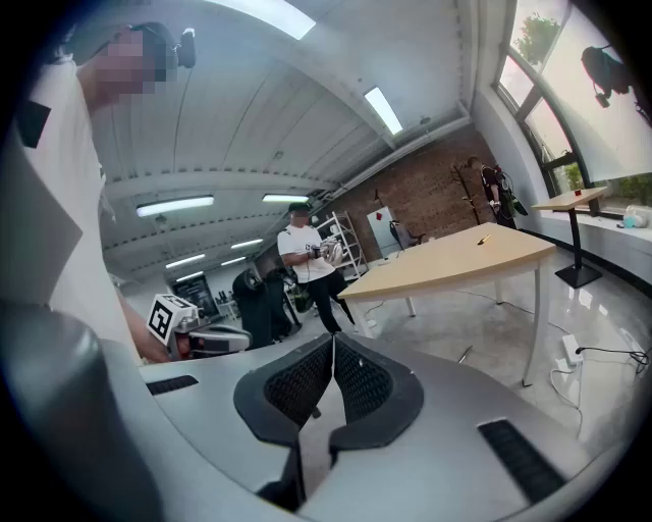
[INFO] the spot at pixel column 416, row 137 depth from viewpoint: 8.8 feet
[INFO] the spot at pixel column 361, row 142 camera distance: 8.7 feet
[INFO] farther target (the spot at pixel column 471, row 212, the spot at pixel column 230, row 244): The spot at pixel column 230, row 244
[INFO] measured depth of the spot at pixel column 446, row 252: 2.5 feet
